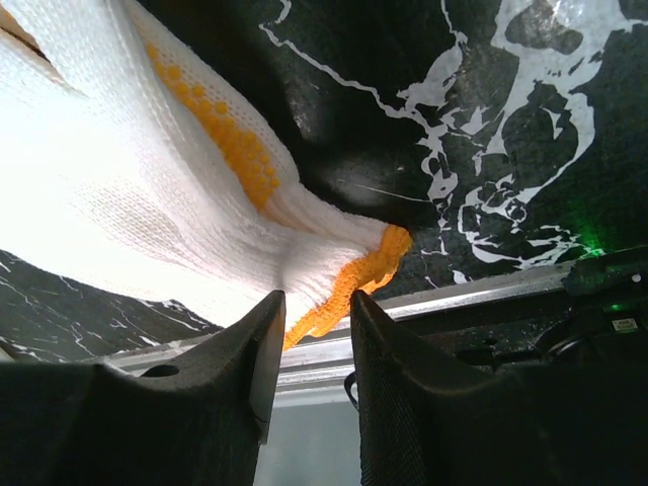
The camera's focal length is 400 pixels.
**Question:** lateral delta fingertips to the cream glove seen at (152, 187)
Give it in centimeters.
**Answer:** I'd say 5.0cm left.

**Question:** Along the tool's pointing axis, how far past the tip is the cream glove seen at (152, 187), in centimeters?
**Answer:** 0.9cm ahead.

